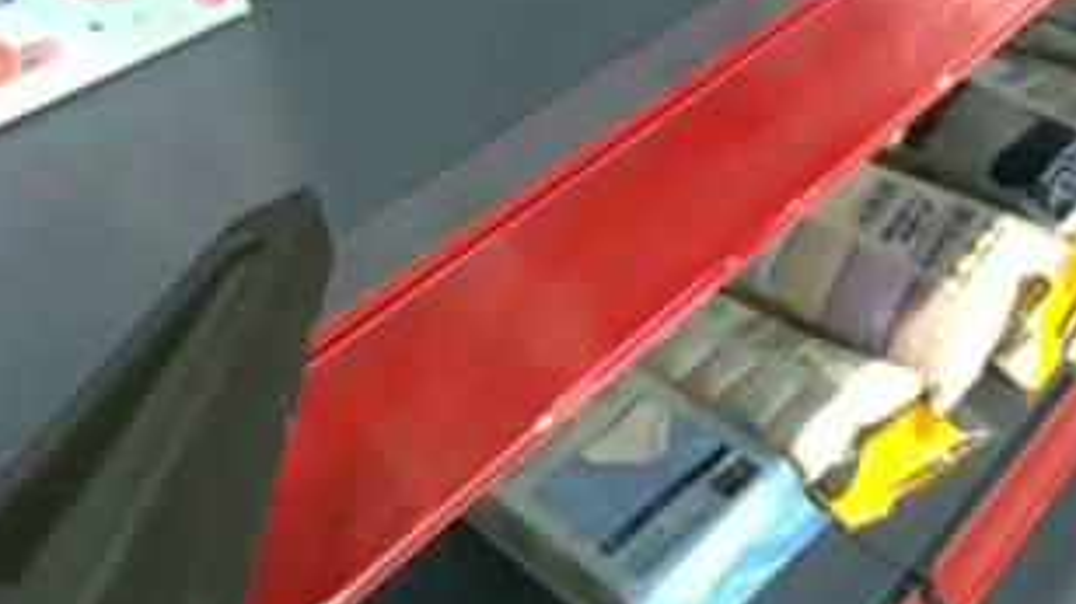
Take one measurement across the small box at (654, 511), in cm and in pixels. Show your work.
Physical size ≈ 12.6 cm
Endpoints: (570, 600), (734, 427)
Size in pixels = √((734 − 570)² + (600 − 427)²) = 238 px
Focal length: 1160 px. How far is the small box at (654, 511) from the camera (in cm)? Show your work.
Distance from the camera = focal length × physical size ÷ size in pixels = 1160 × 12.6 ÷ 238 = 61.4 cm
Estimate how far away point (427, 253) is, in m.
0.19
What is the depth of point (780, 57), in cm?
24.0
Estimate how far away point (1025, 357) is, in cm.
70.5
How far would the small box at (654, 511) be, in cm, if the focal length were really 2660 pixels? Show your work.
Distance from the camera = focal length × physical size ÷ size in pixels = 2660 × 12.6 ÷ 238 = 140.8 cm
